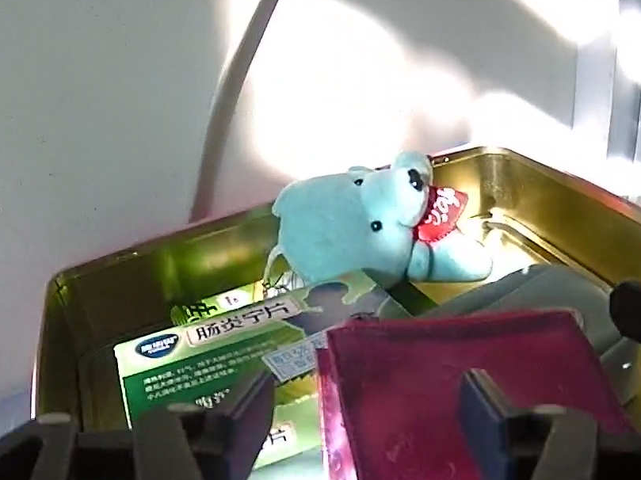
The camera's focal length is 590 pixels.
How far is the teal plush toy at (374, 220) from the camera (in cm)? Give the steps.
Real size ≈ 10.2 cm
Edge pixels: (279, 226), (461, 215)
Apparent size = √((461 − 279)² + (226 − 215)²) = 182 px
Depth = focal length × real size / apparent size = 590 × 10.2 / 182 = 33.1 cm
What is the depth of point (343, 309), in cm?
26.7
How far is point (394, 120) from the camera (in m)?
0.42
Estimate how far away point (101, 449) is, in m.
0.09
